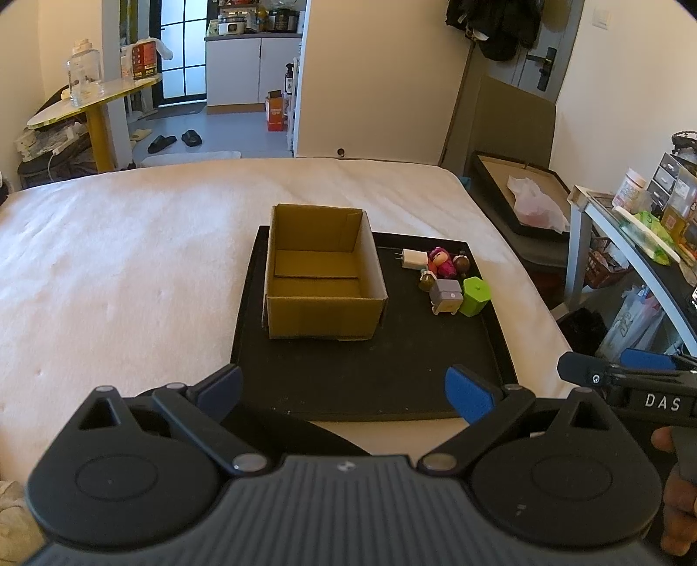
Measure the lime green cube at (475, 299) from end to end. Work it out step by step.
True span ≈ 6.5 cm
Endpoints: (473, 316), (478, 277)
Apparent span = √((478 - 473)² + (316 - 277)²) = 39 px
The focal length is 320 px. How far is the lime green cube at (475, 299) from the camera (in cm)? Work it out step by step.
Distance = focal length × true span / apparent span = 320 × 6.5 / 39 = 53.3 cm
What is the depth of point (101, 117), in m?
0.79
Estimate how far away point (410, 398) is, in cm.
40.4
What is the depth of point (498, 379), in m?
0.43
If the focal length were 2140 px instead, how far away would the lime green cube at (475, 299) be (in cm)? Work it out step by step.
Distance = focal length × true span / apparent span = 2140 × 6.5 / 39 = 356.7 cm
